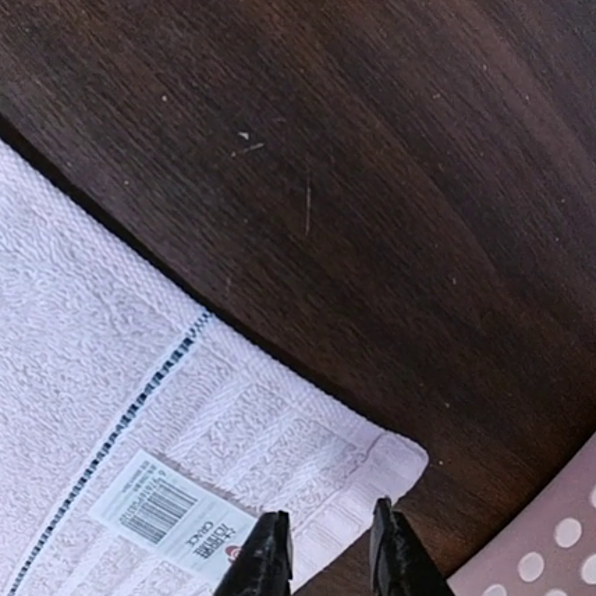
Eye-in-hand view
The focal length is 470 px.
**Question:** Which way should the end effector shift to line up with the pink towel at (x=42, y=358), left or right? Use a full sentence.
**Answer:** The side of the gripper that the pink towel at (x=42, y=358) is on is the left.

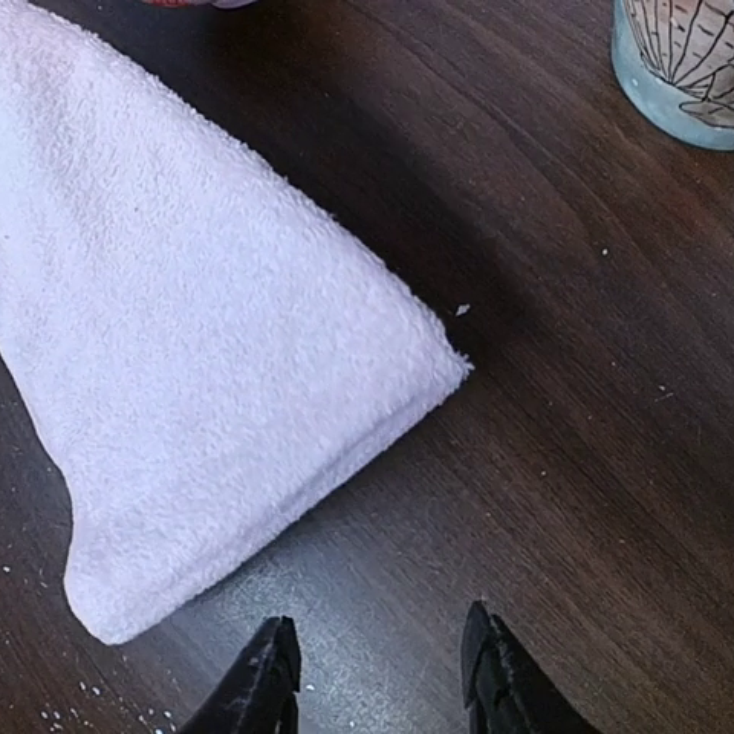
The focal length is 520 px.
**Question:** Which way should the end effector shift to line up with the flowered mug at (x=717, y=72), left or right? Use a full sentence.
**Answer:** The side of the gripper that the flowered mug at (x=717, y=72) is on is the right.

